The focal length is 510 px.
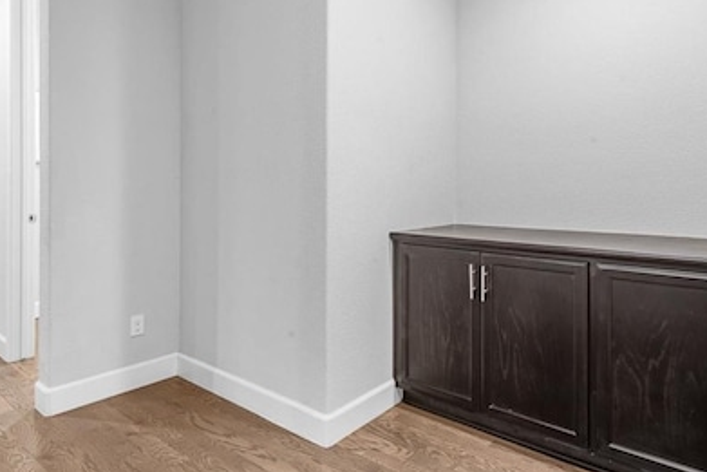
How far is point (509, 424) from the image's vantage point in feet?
7.04

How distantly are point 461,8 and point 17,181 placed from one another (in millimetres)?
2921

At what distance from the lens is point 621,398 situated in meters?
1.80

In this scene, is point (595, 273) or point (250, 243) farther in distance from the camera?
point (250, 243)

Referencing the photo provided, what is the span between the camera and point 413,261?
8.01ft

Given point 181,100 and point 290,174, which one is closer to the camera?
point 290,174

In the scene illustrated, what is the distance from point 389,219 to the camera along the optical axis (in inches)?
98.0

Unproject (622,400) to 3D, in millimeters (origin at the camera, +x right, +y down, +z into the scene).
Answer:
(981, 592, 1795)

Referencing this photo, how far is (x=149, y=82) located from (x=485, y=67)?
1.87 metres

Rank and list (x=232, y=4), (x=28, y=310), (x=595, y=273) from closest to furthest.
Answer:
(x=595, y=273) < (x=232, y=4) < (x=28, y=310)

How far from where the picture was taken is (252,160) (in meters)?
2.55

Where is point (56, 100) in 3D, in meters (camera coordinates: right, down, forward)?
(-1.41, -0.67, 2.59)

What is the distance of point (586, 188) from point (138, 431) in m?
2.35

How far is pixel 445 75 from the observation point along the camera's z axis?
278 cm

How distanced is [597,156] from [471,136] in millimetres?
740

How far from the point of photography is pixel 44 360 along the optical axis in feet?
8.75

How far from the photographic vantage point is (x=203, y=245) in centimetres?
292

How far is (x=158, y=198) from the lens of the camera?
9.84ft

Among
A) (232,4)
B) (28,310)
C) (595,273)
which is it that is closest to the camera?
(595,273)

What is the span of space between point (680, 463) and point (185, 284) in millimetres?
2535

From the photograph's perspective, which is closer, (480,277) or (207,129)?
(480,277)

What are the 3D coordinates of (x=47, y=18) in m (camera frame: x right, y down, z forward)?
(-1.43, -1.04, 2.52)

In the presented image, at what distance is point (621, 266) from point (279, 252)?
1.47 m
